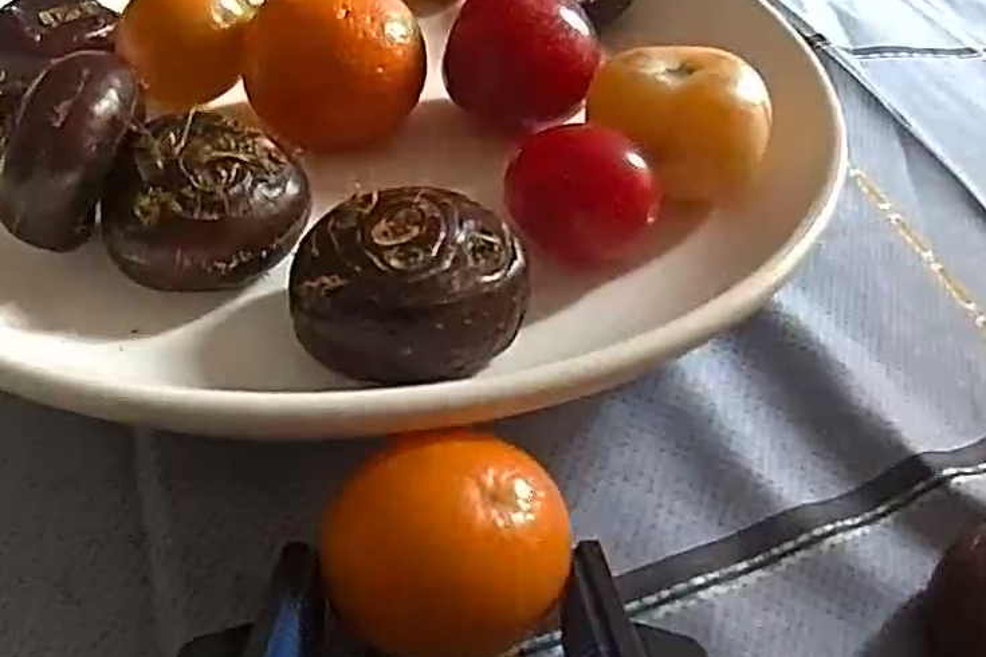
Ignore everything else; how wide is the larger orange fruit located at (447, 538)? No need to be exact. Tell me briefly.
Answer: 3 cm, roughly.
So how far is the red fruit located at (521, 54) from the dark chestnut-like fruit located at (409, 284)? No need to be exact. Tell me briefly.
Answer: Just about 8 cm.
Please tell me the depth of the dark chestnut-like fruit located at (409, 284) as seen from the camera. No need to be exact. Tell me briefly.
Answer: Its depth is about 13 cm.
Looking at this photo, what's the depth of the larger orange fruit located at (447, 538)? No need to be exact. Tell me briefly.
Answer: Roughly 10 cm from the viewpoint.
